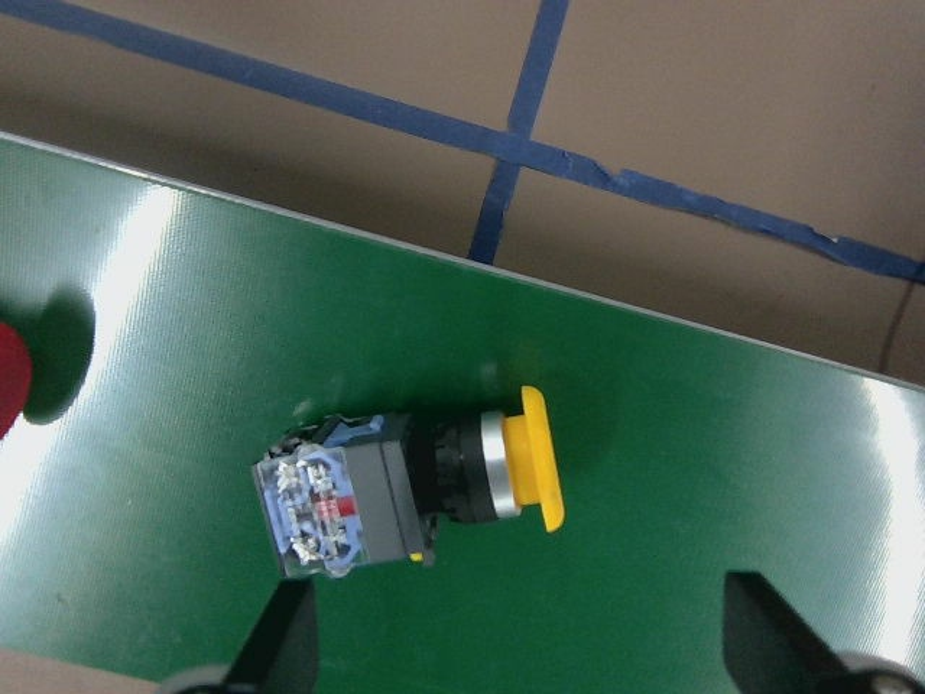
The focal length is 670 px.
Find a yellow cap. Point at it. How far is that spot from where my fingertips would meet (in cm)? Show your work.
Where the fingertips would meet: pixel (514, 589), depth: about 16.0 cm
Yellow cap: pixel (528, 440), depth: about 17.0 cm
Forward = object depth - fingertip depth = 17.0 - 16.0 = 1.0 cm
Right of the fingertips: about 0.4 cm
Down from the fingertips: about -3.4 cm
Straight-line distance = sqrt(forward^2 + right^2 + down^2) = sqrt(1.0^2 + 0.4^2 + (-3.4)^2) = 3.6 cm
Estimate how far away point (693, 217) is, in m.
0.257
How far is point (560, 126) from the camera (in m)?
0.250
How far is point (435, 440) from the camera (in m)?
0.175
